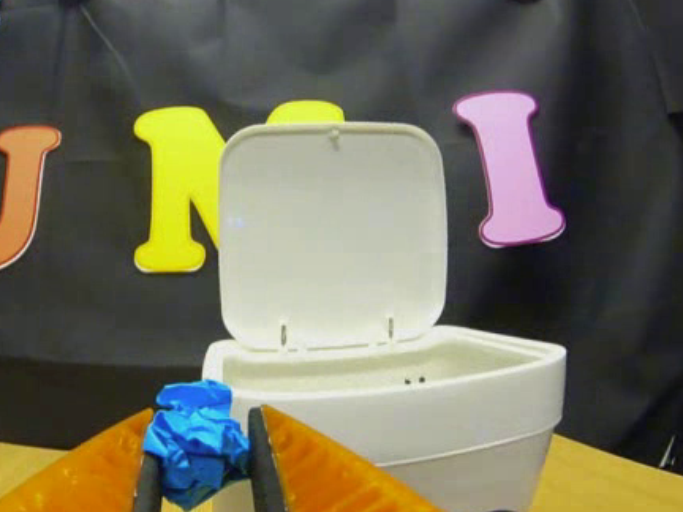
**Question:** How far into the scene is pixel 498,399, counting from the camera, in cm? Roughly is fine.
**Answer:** 22 cm

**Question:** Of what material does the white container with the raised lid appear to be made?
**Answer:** The white container appears to be made of plastic.

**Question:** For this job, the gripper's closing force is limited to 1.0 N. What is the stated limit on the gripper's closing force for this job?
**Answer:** 1.0 N

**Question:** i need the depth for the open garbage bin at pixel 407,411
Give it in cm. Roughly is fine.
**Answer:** 21 cm

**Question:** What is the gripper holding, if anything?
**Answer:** A crumpled piece of blue paper

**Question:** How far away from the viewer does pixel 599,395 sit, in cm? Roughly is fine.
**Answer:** 80 cm

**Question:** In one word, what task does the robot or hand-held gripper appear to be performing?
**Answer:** Disposal

